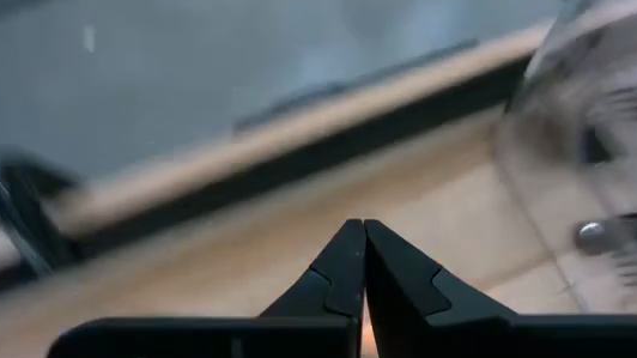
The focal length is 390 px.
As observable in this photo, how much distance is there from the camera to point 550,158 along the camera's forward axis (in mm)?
225

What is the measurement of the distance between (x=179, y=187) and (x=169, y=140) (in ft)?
3.682

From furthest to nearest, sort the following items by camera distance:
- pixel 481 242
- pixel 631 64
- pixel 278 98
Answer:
pixel 278 98 > pixel 631 64 > pixel 481 242

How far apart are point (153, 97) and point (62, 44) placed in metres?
0.424

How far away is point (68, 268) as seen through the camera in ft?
0.684

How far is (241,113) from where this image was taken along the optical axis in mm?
1277

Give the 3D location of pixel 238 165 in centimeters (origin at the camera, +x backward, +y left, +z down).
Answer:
(-21.8, 4.4, -0.7)

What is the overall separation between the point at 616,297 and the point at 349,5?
138.8cm

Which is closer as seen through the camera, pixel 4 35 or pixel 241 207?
pixel 241 207

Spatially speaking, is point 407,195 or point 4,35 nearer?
point 407,195

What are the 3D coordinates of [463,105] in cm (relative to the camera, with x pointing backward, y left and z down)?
(-23.2, -8.8, -4.4)

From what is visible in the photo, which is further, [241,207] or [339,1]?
[339,1]

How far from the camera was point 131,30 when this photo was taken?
139.5 cm

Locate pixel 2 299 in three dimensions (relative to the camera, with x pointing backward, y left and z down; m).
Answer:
(-0.211, 0.168, 0.065)

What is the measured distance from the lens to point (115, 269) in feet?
0.706

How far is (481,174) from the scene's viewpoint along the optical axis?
0.224 m

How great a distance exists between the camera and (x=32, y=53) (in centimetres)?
138.3

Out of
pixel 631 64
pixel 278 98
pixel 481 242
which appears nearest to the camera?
pixel 481 242

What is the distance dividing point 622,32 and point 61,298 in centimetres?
36.8

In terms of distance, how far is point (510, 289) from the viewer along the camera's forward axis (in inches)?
8.03

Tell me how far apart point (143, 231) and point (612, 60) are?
0.308 metres

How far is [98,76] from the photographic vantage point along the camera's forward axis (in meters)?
1.338

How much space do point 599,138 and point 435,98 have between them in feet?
0.336
